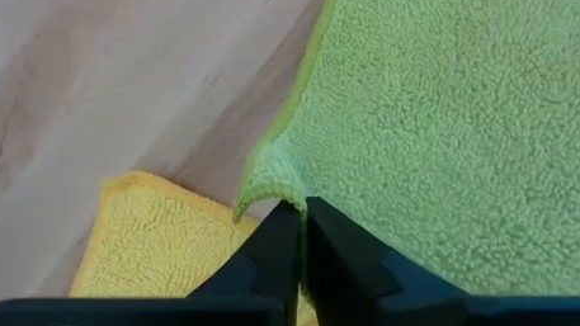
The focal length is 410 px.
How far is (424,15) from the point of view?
0.147 metres

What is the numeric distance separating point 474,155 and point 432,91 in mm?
25

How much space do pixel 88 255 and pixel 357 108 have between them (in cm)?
12.7

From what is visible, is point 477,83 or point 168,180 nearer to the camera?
point 477,83

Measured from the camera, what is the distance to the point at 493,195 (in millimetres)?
141

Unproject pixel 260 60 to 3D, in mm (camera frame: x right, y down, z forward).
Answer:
(-12, -41, 164)

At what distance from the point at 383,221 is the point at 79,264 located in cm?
13.0

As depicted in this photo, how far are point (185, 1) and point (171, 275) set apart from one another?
115 millimetres

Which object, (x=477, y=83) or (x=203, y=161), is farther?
(x=203, y=161)

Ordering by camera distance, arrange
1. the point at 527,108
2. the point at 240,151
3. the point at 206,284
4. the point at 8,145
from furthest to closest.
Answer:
the point at 8,145 → the point at 240,151 → the point at 527,108 → the point at 206,284

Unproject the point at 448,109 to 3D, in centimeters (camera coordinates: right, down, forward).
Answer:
(5.4, -1.8, 14.4)

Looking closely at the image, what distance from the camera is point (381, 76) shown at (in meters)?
0.149

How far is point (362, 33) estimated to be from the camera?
151 mm

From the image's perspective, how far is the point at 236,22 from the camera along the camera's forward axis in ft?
0.548

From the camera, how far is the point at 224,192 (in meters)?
0.164

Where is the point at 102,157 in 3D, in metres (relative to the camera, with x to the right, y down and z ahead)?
(-0.083, -0.002, 0.175)

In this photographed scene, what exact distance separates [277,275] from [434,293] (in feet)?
0.076

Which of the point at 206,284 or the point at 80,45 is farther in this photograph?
the point at 80,45

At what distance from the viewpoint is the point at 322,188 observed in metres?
0.148

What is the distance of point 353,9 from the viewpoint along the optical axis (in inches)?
5.99

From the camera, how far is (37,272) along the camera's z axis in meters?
0.178

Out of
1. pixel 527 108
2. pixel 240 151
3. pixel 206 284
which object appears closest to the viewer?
pixel 206 284

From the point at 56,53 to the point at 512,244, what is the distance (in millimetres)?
201
